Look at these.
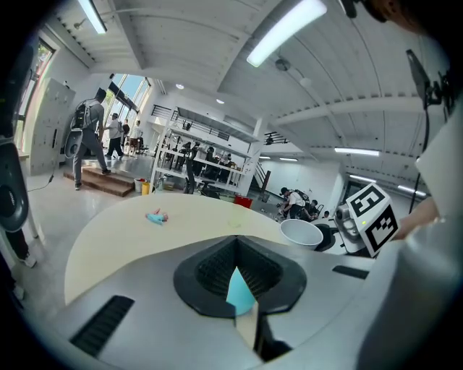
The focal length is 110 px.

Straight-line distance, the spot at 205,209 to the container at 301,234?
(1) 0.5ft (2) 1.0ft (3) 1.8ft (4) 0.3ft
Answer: (3)
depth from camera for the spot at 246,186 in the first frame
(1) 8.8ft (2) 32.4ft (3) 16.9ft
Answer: (1)
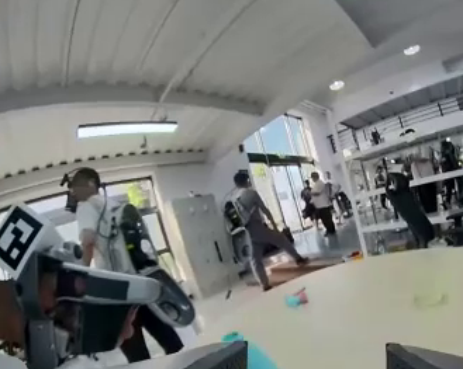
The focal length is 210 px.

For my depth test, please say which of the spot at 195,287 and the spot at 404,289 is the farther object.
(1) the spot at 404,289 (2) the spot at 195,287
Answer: (2)
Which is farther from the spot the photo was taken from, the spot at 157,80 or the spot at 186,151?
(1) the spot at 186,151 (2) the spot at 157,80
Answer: (1)
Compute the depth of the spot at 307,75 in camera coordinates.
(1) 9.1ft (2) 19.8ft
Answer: (1)
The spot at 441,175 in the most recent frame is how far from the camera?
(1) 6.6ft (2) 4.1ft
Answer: (2)
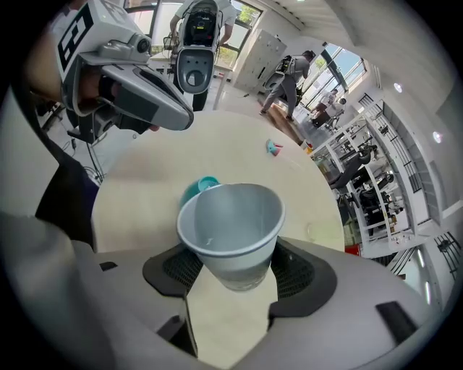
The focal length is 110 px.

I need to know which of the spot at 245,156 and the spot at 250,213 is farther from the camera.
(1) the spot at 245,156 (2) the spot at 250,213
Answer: (1)
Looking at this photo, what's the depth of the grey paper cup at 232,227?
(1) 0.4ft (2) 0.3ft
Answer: (2)
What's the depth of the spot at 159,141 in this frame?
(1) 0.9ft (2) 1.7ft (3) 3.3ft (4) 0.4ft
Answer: (1)
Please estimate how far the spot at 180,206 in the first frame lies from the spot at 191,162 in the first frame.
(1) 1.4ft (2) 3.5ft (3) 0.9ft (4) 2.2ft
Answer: (2)
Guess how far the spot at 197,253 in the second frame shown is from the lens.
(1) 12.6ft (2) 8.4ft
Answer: (1)
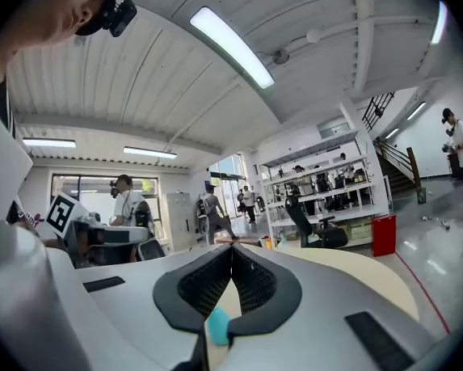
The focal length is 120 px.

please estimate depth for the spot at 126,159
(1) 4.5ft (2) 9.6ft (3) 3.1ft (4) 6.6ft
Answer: (2)
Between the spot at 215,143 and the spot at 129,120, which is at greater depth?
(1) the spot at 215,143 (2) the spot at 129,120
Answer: (1)
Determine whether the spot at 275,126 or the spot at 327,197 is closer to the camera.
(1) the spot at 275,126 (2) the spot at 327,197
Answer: (2)
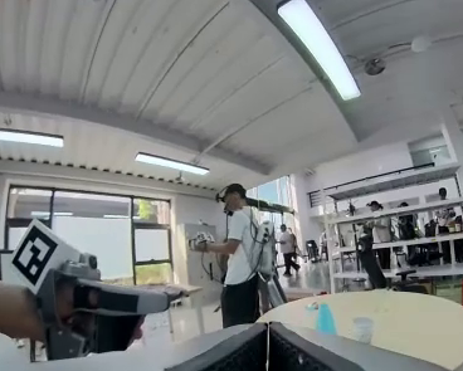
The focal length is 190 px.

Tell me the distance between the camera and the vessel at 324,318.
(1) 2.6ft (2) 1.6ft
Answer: (2)
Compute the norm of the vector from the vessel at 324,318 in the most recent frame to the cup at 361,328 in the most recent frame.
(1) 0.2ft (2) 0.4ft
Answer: (2)
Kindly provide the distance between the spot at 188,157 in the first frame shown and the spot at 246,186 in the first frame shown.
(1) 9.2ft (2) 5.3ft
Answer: (2)
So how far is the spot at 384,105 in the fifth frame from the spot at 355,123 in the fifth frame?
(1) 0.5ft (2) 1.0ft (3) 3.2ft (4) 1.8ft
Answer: (4)
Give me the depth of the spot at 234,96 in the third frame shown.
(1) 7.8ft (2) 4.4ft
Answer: (1)
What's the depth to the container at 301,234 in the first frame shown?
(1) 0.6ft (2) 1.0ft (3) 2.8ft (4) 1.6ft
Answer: (1)
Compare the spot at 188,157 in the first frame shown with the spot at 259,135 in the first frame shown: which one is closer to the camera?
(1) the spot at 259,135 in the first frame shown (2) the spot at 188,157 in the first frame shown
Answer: (2)
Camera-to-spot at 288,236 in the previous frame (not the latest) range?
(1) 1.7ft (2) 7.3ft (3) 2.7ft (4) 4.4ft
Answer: (2)
